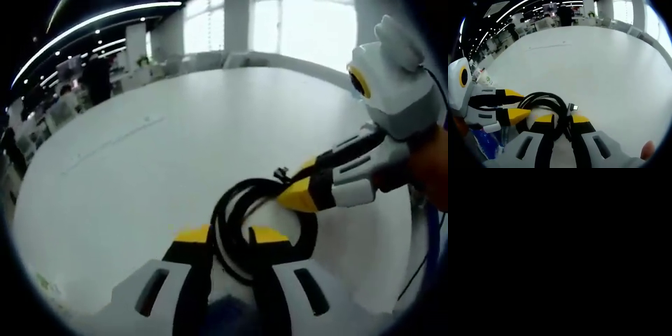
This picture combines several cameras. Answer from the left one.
Prompt: Camera distance of the white table at (175, 140)?
(1) 33.7 centimeters
(2) 17.0 centimeters
(3) 23.9 centimeters
Response: 3

Prompt: Camera distance of pixel (253, 161)?
(1) 20.4 centimeters
(2) 9.3 centimeters
(3) 44.6 centimeters
Response: 1

Prompt: Camera distance of pixel (312, 96)?
(1) 25.3 centimeters
(2) 101.6 centimeters
(3) 50.7 centimeters
Response: 3

Prompt: Camera distance of pixel (150, 216)?
(1) 19.8 centimeters
(2) 13.7 centimeters
(3) 28.5 centimeters
Response: 2

Prompt: Camera distance of pixel (261, 150)?
(1) 45.1 centimeters
(2) 31.7 centimeters
(3) 64.1 centimeters
(4) 22.3 centimeters
Response: 4

Prompt: Camera distance of pixel (225, 36)?
(1) 122.1 centimeters
(2) 376.5 centimeters
(3) 214.4 centimeters
Response: 3

